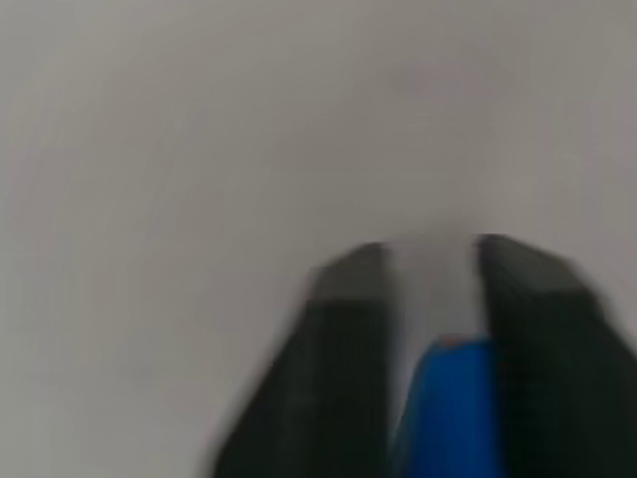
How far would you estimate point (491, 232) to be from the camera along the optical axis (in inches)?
3.89

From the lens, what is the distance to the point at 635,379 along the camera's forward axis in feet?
0.23

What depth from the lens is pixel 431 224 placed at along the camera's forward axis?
0.10 m

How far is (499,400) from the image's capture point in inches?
3.11

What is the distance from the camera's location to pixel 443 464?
86 mm

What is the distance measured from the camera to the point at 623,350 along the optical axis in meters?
0.07

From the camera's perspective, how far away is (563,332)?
2.86 inches
